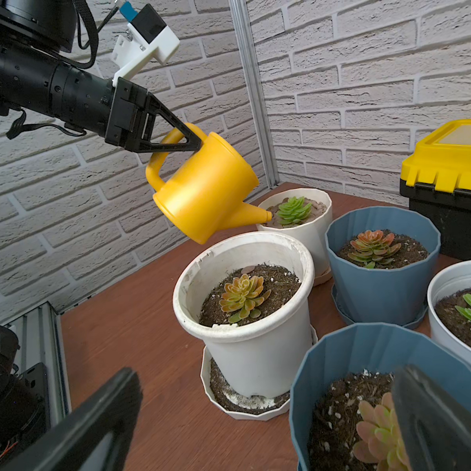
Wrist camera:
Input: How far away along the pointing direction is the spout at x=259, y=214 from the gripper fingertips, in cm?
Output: about 30.0 cm
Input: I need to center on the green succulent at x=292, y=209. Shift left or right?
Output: right
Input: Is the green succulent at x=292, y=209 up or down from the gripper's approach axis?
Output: down
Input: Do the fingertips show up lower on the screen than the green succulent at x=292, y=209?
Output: yes
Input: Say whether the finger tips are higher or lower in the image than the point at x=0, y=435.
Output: higher
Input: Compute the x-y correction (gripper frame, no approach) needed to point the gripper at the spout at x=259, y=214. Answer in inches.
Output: left: 0.7 in, down: 2.6 in
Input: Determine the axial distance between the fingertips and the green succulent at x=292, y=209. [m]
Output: about 0.361 m
